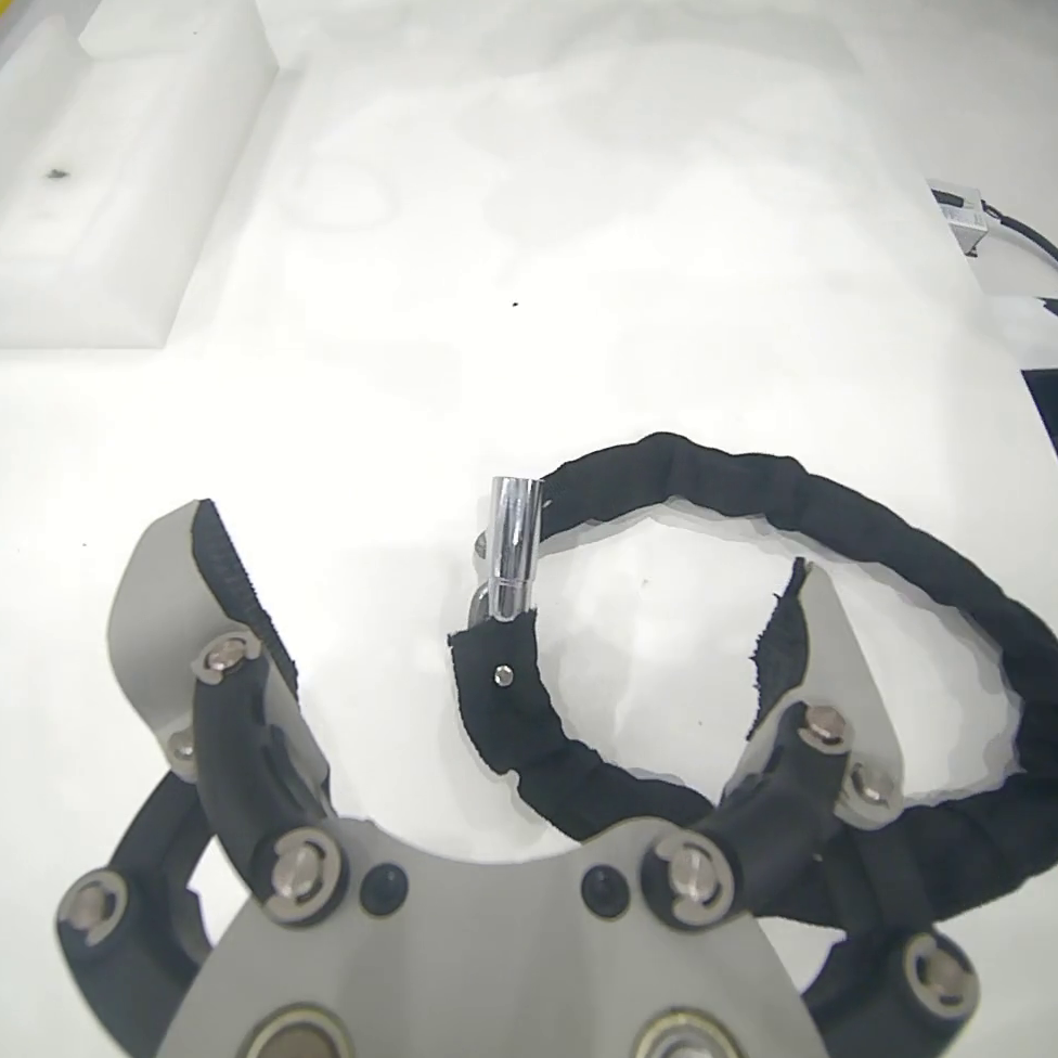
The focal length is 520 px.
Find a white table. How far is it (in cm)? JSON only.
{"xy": [596, 215], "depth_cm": 28.6}
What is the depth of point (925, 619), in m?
0.199
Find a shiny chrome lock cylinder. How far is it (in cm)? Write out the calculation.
Location: (516, 547)
Opposite edges: (499, 621), (516, 478)
Size in the image = sqrt((516 - 499)^2 + (621 - 478)^2) = 144 px
True size ≈ 4.9 cm
Depth = focal length * true size / size in the image = 520 * 4.9 / 144 = 17.7 cm
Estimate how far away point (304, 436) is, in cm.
24.1
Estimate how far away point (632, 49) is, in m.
0.340
